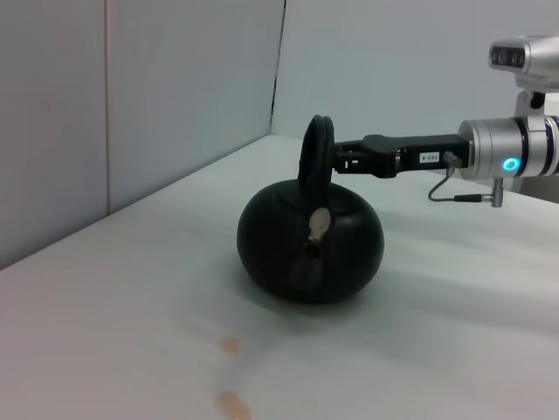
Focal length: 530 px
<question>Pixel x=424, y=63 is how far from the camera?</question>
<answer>roughly 0.768m</answer>
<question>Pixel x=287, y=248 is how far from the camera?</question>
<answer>roughly 0.413m</answer>
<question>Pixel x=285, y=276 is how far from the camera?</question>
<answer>roughly 0.422m</answer>
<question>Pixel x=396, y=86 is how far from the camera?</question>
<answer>roughly 0.794m</answer>
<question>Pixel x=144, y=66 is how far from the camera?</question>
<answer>roughly 0.554m</answer>
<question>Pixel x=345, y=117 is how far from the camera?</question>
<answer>roughly 0.842m</answer>
